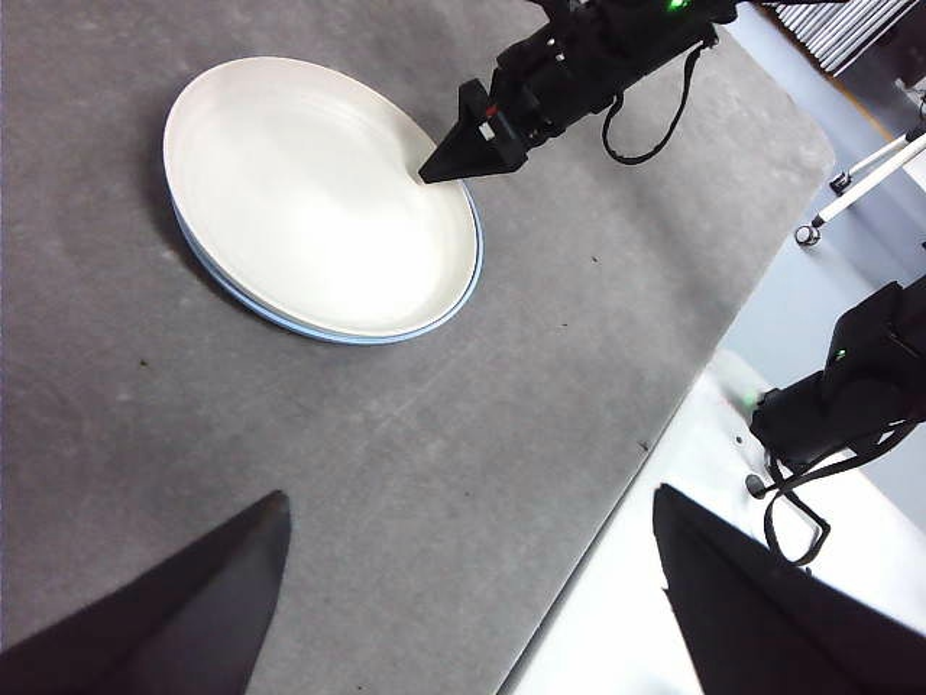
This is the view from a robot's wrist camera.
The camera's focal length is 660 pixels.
**How far is the white plate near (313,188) in front of your fingers, counting only the direction they point?**
Approximately 34.5 cm.

**how far left-right is the white plate relative to the hand**
Left by 10.9 cm.

